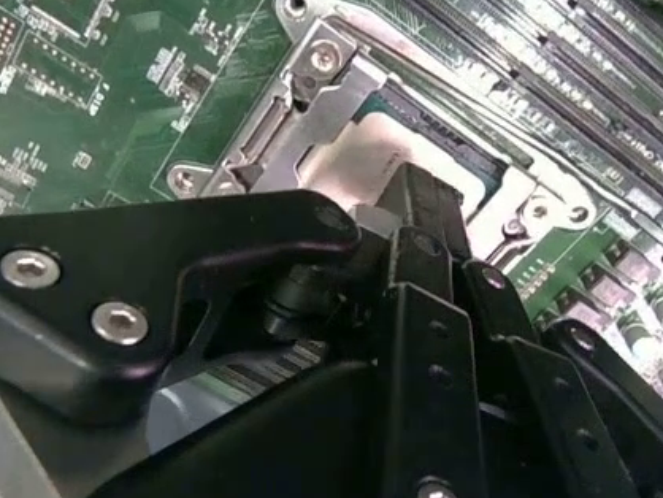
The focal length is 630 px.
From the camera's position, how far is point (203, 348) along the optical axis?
0.103 m

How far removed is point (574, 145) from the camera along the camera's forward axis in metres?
0.163

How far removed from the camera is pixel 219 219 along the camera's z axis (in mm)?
101

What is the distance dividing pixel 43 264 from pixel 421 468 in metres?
0.050

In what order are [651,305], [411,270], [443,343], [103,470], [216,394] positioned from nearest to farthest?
1. [103,470]
2. [443,343]
3. [411,270]
4. [651,305]
5. [216,394]

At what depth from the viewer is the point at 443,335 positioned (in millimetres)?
94

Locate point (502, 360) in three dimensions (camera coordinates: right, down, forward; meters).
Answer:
(0.028, 0.019, 0.103)

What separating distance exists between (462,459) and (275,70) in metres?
0.116

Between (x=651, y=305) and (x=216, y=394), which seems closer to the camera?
(x=651, y=305)

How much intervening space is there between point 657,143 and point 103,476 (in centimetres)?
15.1

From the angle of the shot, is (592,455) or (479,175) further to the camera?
(479,175)

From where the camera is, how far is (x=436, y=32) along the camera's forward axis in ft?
0.496

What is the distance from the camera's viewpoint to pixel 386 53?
0.505 ft

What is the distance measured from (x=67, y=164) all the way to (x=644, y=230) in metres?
0.165

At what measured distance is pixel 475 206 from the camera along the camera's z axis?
0.551 feet

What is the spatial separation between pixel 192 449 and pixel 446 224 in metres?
0.087

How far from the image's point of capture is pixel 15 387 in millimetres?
74

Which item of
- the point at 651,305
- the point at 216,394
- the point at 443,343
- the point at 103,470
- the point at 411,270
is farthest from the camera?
the point at 216,394

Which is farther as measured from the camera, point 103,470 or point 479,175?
point 479,175

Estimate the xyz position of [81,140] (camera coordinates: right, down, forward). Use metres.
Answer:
(-0.067, -0.030, 0.174)

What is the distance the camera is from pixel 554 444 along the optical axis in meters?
0.082

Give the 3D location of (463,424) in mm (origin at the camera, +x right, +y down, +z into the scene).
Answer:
(17, 22, 78)

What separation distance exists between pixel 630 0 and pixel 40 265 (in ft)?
0.458
